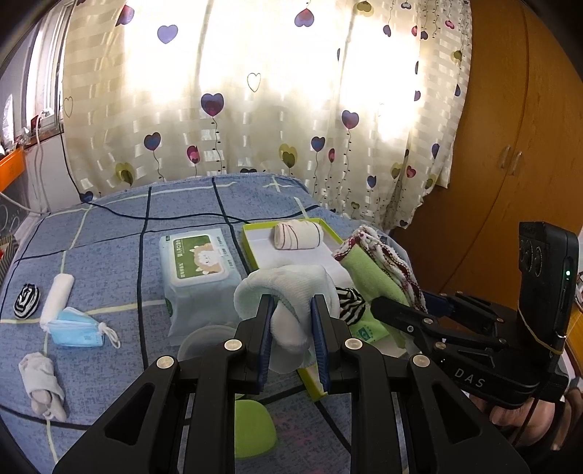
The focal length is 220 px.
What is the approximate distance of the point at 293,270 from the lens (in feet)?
0.432

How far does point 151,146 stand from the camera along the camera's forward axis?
42.9cm

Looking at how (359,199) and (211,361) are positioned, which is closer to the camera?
(211,361)

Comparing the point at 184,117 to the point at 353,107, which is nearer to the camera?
the point at 184,117

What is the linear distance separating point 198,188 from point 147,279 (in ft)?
0.955

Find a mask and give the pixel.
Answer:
(78, 328)

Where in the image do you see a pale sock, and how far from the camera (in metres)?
(288,292), 0.112 metres

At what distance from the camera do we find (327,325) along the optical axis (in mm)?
91

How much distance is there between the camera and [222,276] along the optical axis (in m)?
0.224

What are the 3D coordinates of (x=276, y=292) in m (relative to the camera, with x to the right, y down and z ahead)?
(-0.007, 0.025, 0.115)

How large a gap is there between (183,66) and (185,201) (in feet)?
1.109

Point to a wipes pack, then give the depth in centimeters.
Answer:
(199, 270), 22.1 centimeters

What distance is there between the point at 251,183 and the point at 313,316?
0.489 meters

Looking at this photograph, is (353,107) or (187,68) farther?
(353,107)

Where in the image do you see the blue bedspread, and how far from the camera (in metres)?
[109,255], 0.286 metres

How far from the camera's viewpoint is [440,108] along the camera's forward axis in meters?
0.586

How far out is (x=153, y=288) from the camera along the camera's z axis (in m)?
0.264

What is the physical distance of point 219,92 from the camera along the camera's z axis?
0.447 metres

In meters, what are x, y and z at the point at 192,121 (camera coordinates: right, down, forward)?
(-0.240, -0.305, 0.457)

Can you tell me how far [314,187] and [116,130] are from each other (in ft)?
1.945

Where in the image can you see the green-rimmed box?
(255, 251)

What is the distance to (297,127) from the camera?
1.866ft
